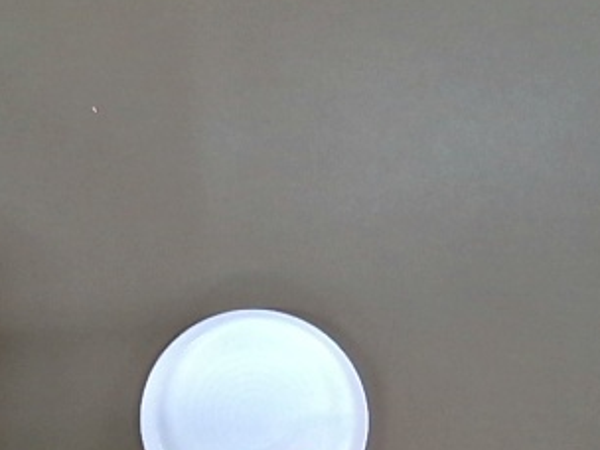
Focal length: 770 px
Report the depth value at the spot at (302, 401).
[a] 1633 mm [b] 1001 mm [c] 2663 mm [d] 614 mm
[d]

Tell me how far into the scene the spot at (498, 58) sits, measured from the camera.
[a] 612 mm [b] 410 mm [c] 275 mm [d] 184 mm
[a]

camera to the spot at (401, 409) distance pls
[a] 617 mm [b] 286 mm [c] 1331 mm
[a]

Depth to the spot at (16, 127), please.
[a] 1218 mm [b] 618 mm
[b]

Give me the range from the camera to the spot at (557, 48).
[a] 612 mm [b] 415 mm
[a]

